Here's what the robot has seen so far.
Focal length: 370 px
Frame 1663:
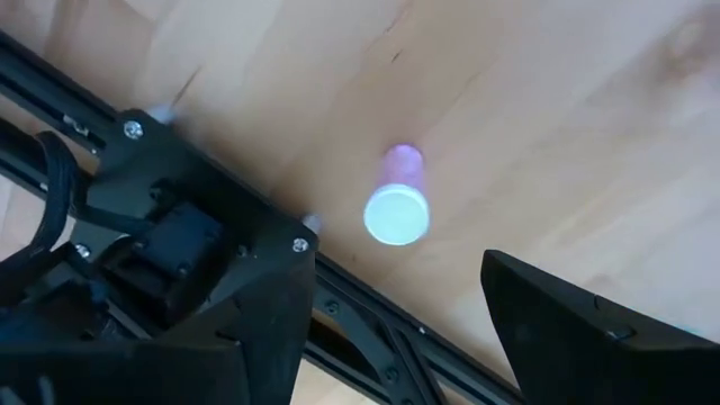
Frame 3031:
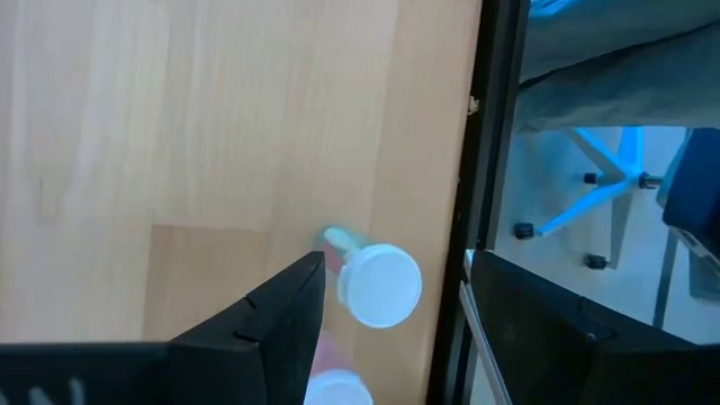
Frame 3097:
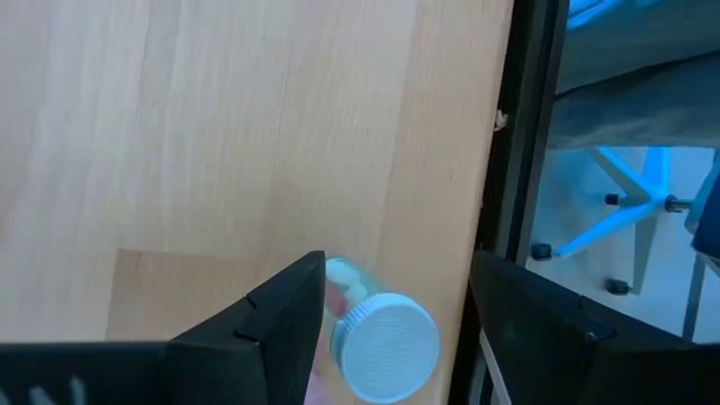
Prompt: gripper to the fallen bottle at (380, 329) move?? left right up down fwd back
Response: left 0.006m, down 0.003m and back 0.024m

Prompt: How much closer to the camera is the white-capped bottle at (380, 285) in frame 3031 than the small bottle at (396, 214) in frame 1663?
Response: 0.039m

